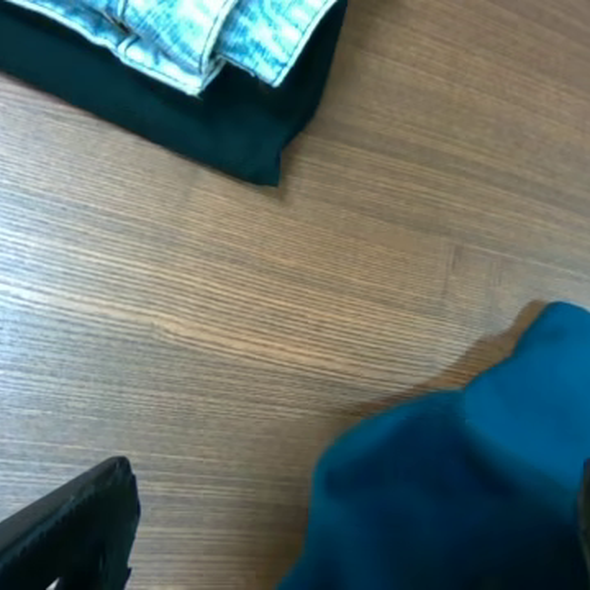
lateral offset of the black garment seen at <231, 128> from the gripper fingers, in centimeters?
6.8 cm to the left
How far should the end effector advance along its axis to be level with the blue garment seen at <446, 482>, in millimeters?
165 mm
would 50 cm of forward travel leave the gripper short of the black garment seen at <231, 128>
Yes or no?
no
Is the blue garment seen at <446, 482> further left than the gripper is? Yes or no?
no
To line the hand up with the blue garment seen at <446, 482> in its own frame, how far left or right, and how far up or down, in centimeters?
5.1 cm to the right; 16.7 cm down
